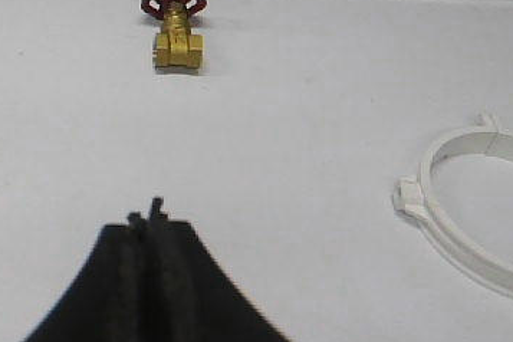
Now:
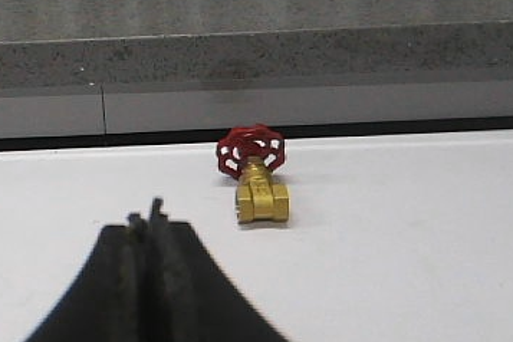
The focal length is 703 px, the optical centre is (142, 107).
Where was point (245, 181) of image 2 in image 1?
[164, 28]
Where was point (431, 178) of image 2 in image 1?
[334, 34]
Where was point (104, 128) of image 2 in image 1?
out of view
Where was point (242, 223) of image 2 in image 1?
[157, 67]
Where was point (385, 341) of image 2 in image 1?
[263, 191]
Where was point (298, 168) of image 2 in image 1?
[215, 12]
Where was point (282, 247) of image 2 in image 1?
[190, 95]
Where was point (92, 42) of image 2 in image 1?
out of view
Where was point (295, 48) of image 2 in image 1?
out of view
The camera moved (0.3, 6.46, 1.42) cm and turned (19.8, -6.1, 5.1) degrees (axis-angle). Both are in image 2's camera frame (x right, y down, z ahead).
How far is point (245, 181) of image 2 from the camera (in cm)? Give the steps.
In image 1: (164, 28)
Lens distortion: small
Without the rotation = (164, 28) rotated by (-19.8, 6.1, -5.1) degrees = (245, 269)
Shift in y = 269 - 181 = 88 px
Pixels from centre = 269 - 107 = 162 px
Depth = (focal length · move down - pixels from centre · move ahead) / shift = (703 · 6.46 - 162 · 1.42) / 88 = (4541.38 - 230.04) / 88 = 4311.34 / 88 = 49.0 cm
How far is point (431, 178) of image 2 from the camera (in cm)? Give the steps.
In image 1: (334, 34)
Lens distortion: small
Without the rotation = (334, 34) rotated by (-19.8, 6.1, -5.1) degrees = (426, 261)
Shift in y = 261 - 178 = 83 px
Pixels from centre = 261 - 107 = 154 px
Depth = (focal length · move down - pixels from centre · move ahead) / shift = (703 · 6.46 - 154 · 1.42) / 83 = (4541.38 - 218.68) / 83 = 4322.7 / 83 = 52.1 cm
